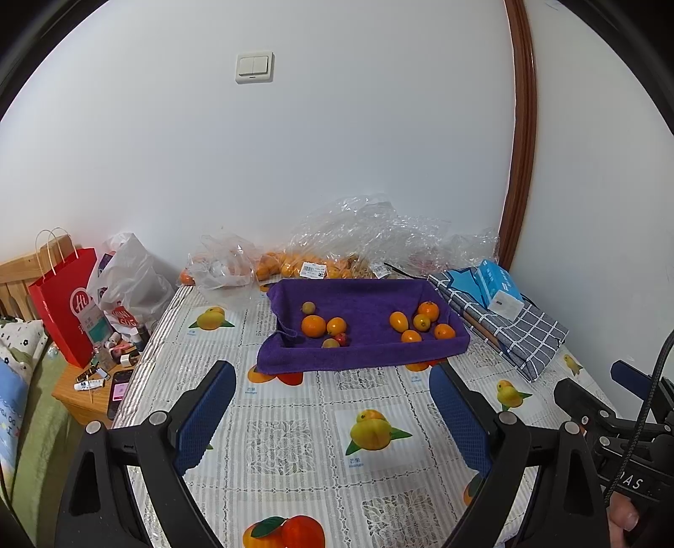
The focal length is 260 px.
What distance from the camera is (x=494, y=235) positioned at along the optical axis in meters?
0.74

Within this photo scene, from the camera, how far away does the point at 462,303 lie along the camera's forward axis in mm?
485

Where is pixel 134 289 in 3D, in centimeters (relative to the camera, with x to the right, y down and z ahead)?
(-47.2, -0.6, 48.5)

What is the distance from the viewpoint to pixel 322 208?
634 millimetres

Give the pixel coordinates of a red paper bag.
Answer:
(63, 296)

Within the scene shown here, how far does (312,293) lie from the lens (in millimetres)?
529

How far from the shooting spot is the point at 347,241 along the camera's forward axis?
25.35 inches

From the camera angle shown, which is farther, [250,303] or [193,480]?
[250,303]

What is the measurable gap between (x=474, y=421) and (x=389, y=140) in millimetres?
665

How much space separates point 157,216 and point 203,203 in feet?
0.48

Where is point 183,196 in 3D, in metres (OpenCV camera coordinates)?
(-0.384, -0.247, 0.554)

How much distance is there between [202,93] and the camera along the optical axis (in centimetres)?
42.7

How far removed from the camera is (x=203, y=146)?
0.50 metres

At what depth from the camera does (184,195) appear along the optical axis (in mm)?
554

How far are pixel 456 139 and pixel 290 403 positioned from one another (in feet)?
2.47

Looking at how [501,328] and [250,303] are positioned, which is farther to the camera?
[250,303]

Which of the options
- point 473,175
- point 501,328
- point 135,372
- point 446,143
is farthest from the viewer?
point 473,175

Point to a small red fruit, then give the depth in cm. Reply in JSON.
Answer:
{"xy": [341, 338], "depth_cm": 41.1}

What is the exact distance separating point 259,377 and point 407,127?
0.66 meters

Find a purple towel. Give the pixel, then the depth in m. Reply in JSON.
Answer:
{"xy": [362, 356], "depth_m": 0.377}
